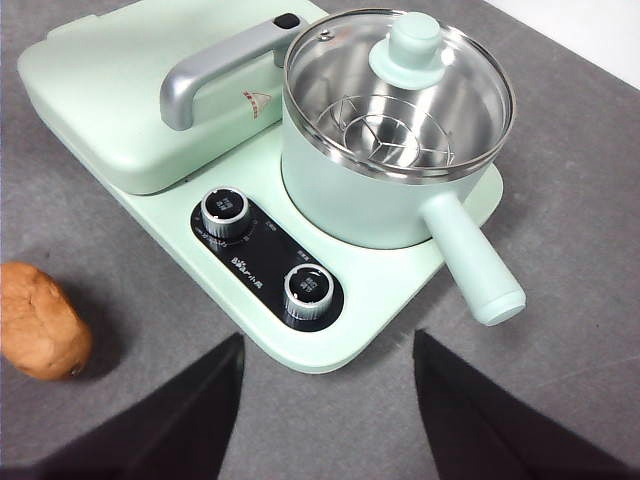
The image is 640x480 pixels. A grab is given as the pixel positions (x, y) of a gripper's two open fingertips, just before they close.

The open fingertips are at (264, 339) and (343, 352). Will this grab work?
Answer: No

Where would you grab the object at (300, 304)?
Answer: [[268, 286], [345, 305]]

